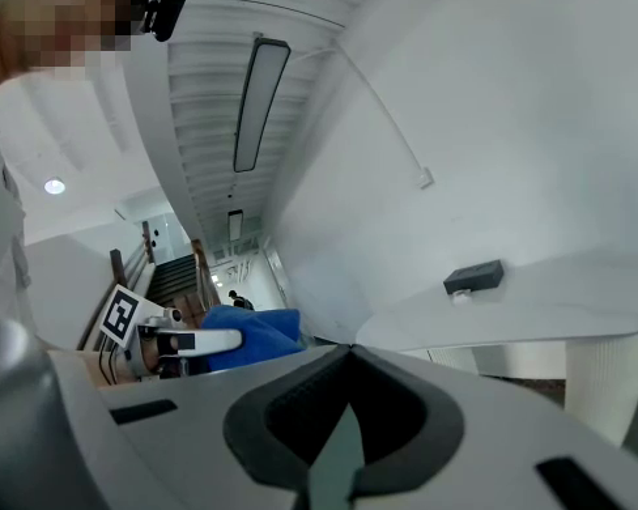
Of the point at [344, 313] and the long light fixture at pixel [255, 105], the one in front from the camera's view is the long light fixture at pixel [255, 105].
The segment joining the long light fixture at pixel [255, 105] and the point at [486, 230] has a length of 1510mm.
Of the point at [486, 230] and the point at [496, 288], the one sitting further away is the point at [486, 230].
Measured in 3D, the distance from the point at [496, 288] to the point at [344, 313] is 1676mm.
The picture puts the point at [409, 209] at a depth of 1036mm.
The point at [303, 250] is farther from the camera than the point at [425, 130] by 1747mm.
From the viewpoint of this photo, the point at [523, 200] is 522mm away.
